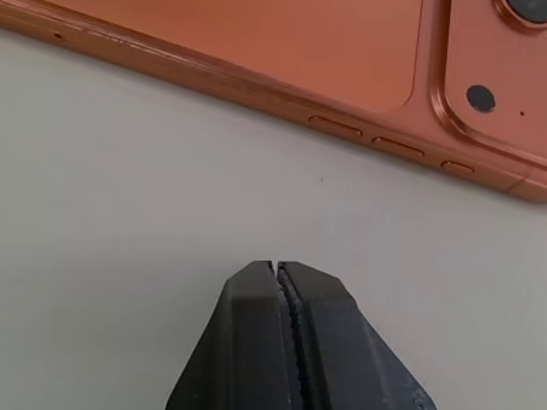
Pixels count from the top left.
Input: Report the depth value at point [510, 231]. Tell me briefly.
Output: I'd estimate 5.0 in.
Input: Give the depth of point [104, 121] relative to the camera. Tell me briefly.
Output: I'd estimate 4.1 in.
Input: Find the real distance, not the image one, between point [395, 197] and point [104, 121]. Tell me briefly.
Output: It comes to 2.4 in.
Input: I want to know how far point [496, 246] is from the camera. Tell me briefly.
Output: About 4.9 in from the camera.
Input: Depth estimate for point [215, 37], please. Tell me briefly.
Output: Estimated at 4.3 in.
